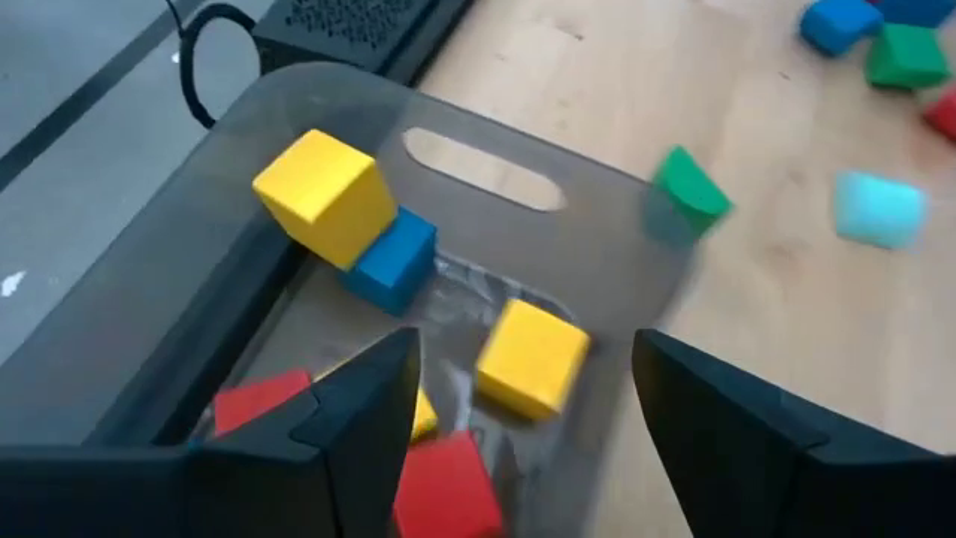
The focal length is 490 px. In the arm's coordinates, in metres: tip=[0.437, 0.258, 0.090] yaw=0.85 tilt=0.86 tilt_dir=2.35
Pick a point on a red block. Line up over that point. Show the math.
Red block: pixel (244, 402)
Spot straight below the gripper: (491, 433)
Gap right in the picture ≈ -0.081 m
Gap up in the picture ≈ 0.001 m
Picture right, in the arm's axes = (cos(yaw), sin(yaw)) = (cos(0.85), sin(0.85)) = (0.660, 0.751)
Picture up, in the arm's axes = (-sin(yaw), cos(yaw)) = (-0.751, 0.660)
Move = gap right × picture right + gap up × picture up = -0.081 × (0.660, 0.751) + 0.001 × (-0.751, 0.660) = (-0.054, -0.060) m
Target = tip + move = (0.437, 0.258) + (-0.054, -0.060) = (0.383, 0.198) m
Length of the move = √((-0.054)² + (-0.060)²) = 0.081 m
Already lined up (within 0.02 m)? 0.081 ≥ 0.02, so no
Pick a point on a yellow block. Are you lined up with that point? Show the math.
Yellow block: pixel (320, 187)
Spot straight below the gripper: (491, 433)
Gap right in the picture ≈ -0.059 m
Gap up in the picture ≈ 0.059 m
Picture right, in the arm's axes = (cos(yaw), sin(yaw)) = (cos(0.85), sin(0.85)) = (0.660, 0.751)
Picture up, in the arm's axes = (-sin(yaw), cos(yaw)) = (-0.751, 0.660)
Move = gap right × picture right + gap up × picture up = -0.059 × (0.660, 0.751) + 0.059 × (-0.751, 0.660) = (-0.083, -0.005) m
Target = tip + move = (0.437, 0.258) + (-0.083, -0.005) = (0.354, 0.253) m
Length of the move = √((-0.083)² + (-0.005)²) = 0.083 m
Lined up (within 0.02 m)? 0.083 ≥ 0.02, so no
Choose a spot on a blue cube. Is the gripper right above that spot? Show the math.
Blue cube: pixel (386, 277)
Spot straight below the gripper: (491, 433)
Gap right in the picture ≈ -0.041 m
Gap up in the picture ≈ 0.047 m
Picture right, in the arm's axes = (cos(yaw), sin(yaw)) = (cos(0.85), sin(0.85)) = (0.660, 0.751)
Picture up, in the arm's axes = (-sin(yaw), cos(yaw)) = (-0.751, 0.660)
Move = gap right × picture right + gap up × picture up = -0.041 × (0.660, 0.751) + 0.047 × (-0.751, 0.660) = (-0.062, 0.000) m
Target = tip + move = (0.437, 0.258) + (-0.062, 0.000) = (0.375, 0.258) m
Length of the move = √((-0.062)² + 0.000²) = 0.062 m
Lined up (within 0.02 m)? 0.062 ≥ 0.02, so no
